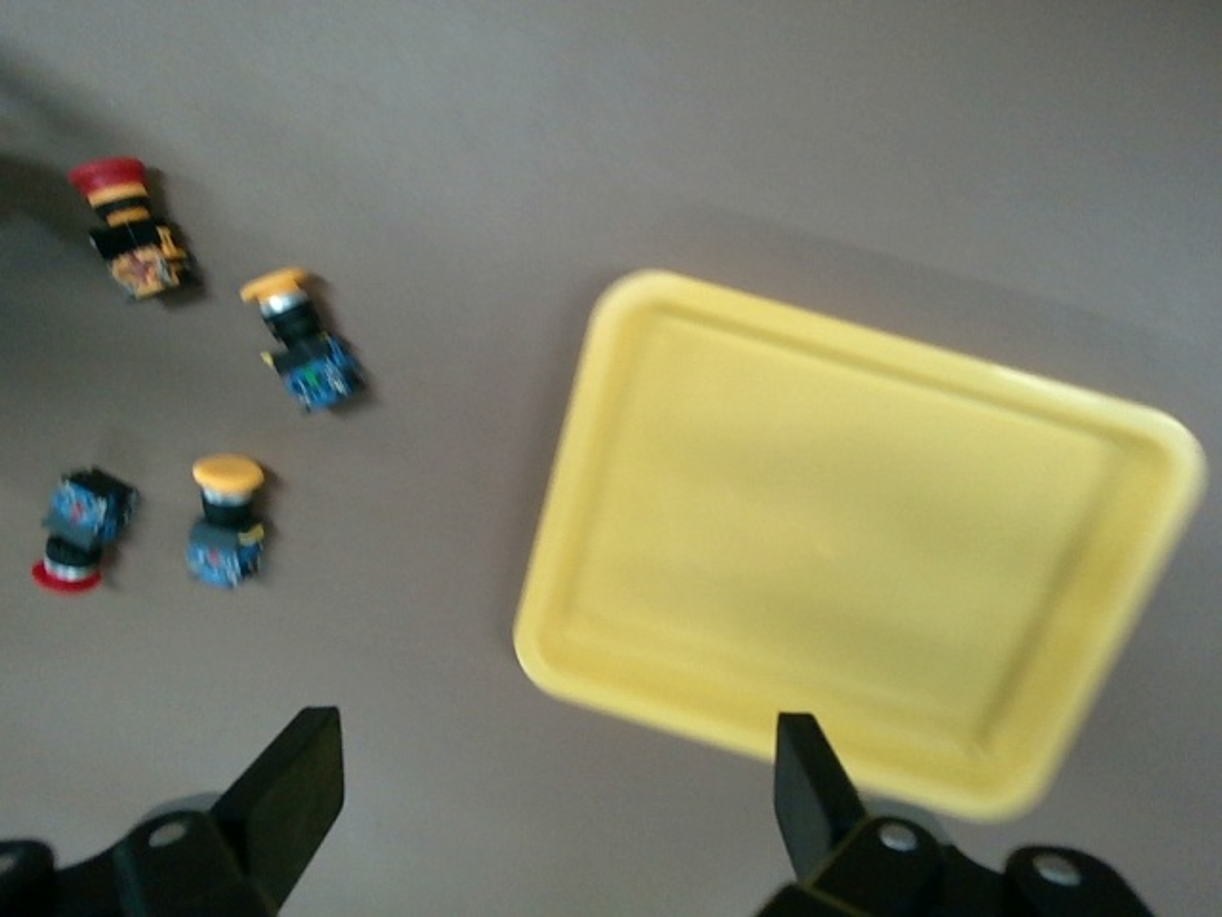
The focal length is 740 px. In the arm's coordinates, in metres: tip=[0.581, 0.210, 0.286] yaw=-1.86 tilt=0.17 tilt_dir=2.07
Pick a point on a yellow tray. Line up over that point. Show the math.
Yellow tray: pixel (902, 539)
Going straight down, the gripper lands at: (650, 448)
Error right in the image ≈ 0.151 m
Error up in the image ≈ -0.053 m
Image right, in the arm's axes = (cos(yaw), sin(yaw)) = (cos(-1.86), sin(-1.86)) = (-0.285, -0.958)
Image up, in the arm's axes = (-sin(yaw), cos(yaw)) = (0.958, -0.285)
Move = error right × image right + error up × image up = 0.151 × (-0.285, -0.958) + (-0.053) × (0.958, -0.285) = (-0.094, -0.130) m
Target = tip + move = (0.581, 0.210) + (-0.094, -0.130) = (0.487, 0.080) m
Distance to move = √((-0.094)² + (-0.130)²) = 0.160 m
Lined up before moving (within 0.02 m)? 0.160 ≥ 0.02, so no
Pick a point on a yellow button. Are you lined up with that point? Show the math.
Yellow button: pixel (218, 472)
Going straight down, the gripper lands at: (650, 448)
Error right in the image ≈ -0.265 m
Error up in the image ≈ -0.015 m
Image right, in the arm's axes = (cos(yaw), sin(yaw)) = (cos(-1.86), sin(-1.86)) = (-0.285, -0.958)
Image up, in the arm's axes = (-sin(yaw), cos(yaw)) = (0.958, -0.285)
Move = error right × image right + error up × image up = -0.265 × (-0.285, -0.958) + (-0.015) × (0.958, -0.285) = (0.061, 0.258) m
Target = tip + move = (0.581, 0.210) + (0.061, 0.258) = (0.642, 0.468) m
Distance to move = √(0.061² + 0.258²) = 0.265 m
Lined up (within 0.02 m)? 0.265 ≥ 0.02, so no
